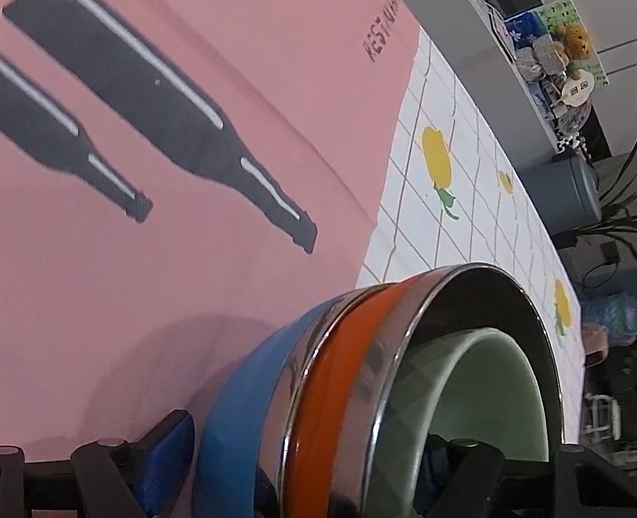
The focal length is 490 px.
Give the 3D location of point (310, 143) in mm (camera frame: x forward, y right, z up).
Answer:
(241, -4, 58)

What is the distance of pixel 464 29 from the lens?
51.40 inches

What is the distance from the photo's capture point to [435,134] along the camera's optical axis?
37.5cm

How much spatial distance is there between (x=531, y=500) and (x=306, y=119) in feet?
0.67

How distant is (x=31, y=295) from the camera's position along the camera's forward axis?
120mm

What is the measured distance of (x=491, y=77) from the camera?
1401mm

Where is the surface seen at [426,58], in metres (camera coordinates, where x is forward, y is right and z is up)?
(0.418, 0.101, 0.187)

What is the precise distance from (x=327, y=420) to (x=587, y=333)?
2287mm

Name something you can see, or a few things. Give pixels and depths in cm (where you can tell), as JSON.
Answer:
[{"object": "blue bowl", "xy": [234, 426]}, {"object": "white tablecloth", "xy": [469, 211], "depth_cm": 38.6}, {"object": "pale green bowl", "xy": [481, 393], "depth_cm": 16.4}]

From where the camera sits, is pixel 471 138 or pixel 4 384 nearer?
pixel 4 384

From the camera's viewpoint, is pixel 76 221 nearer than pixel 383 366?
No

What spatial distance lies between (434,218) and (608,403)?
2.55 meters

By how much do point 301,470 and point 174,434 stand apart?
4.1 cm

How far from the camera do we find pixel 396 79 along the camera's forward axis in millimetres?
345

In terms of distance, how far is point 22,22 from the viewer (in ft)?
0.44

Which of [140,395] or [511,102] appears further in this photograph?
[511,102]

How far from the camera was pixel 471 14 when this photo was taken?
126.0 centimetres

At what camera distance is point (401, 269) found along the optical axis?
0.909 feet
